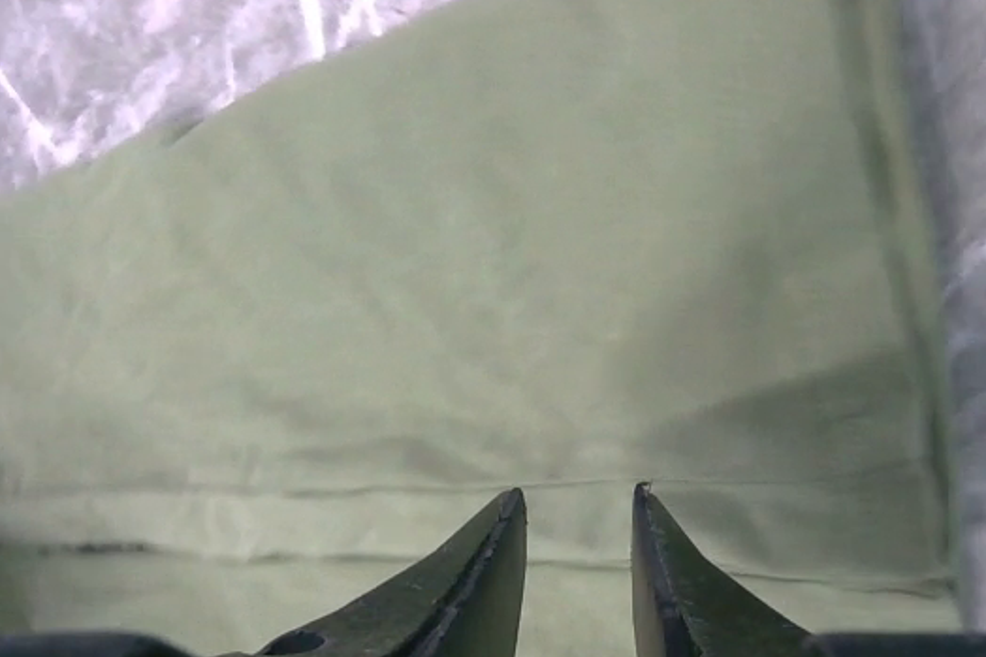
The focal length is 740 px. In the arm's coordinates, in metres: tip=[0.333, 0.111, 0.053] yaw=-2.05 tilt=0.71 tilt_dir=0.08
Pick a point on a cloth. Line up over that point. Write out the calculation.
Cloth: pixel (556, 240)
Spot straight below the gripper: (654, 449)
Gap right in the picture: about -0.025 m
Gap up in the picture: about 0.051 m
Picture right, in the arm's axes = (cos(yaw), sin(yaw)) = (cos(-2.05), sin(-2.05)) = (-0.461, -0.887)
Picture up, in the arm's axes = (-sin(yaw), cos(yaw)) = (0.887, -0.461)
Move = gap right * picture right + gap up * picture up = -0.025 * (-0.461, -0.887) + 0.051 * (0.887, -0.461) = (0.057, -0.001) m
New position = tip + move = (0.333, 0.111) + (0.057, -0.001) = (0.390, 0.110) m
Length of the move = sqrt(0.057^2 + (-0.001)^2) = 0.057 m
Lined up to begin with (within 0.02 m)? 0.057 >= 0.02, so no
